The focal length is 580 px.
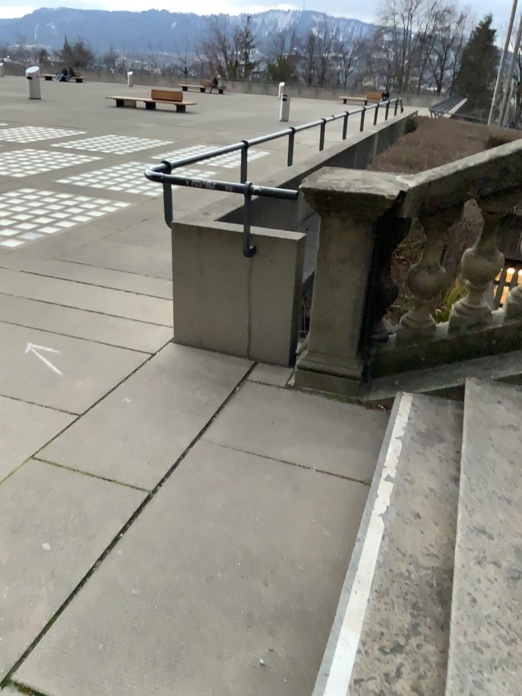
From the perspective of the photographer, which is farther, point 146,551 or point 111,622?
point 146,551

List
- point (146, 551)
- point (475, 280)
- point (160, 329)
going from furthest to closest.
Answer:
1. point (160, 329)
2. point (475, 280)
3. point (146, 551)

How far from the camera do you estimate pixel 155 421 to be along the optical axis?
2.89 metres

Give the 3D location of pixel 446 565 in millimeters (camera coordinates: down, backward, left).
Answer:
(760, -1959, -628)

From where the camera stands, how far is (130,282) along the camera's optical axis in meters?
4.56

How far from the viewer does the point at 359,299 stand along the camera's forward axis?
119 inches

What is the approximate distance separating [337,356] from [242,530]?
48.1 inches

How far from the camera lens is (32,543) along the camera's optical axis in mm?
2113

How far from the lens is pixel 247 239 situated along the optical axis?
3.23 meters

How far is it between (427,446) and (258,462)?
763mm

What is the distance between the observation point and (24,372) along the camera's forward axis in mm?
3223

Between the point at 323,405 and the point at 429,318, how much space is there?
0.76 m

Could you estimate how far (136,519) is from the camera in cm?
226

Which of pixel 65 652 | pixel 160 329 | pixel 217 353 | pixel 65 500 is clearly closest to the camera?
pixel 65 652

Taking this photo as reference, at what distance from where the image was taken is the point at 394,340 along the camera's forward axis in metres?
3.26

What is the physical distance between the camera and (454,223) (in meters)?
2.93

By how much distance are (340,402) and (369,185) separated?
3.81ft

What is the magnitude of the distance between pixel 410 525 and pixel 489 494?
0.30 metres

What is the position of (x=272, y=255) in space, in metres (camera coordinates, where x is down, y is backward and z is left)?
(-0.47, -3.22, -0.07)

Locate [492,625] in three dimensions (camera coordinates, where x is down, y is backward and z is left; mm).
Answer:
(781, -1591, -637)

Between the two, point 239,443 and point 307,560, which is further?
point 239,443

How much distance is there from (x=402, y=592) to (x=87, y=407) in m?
1.78
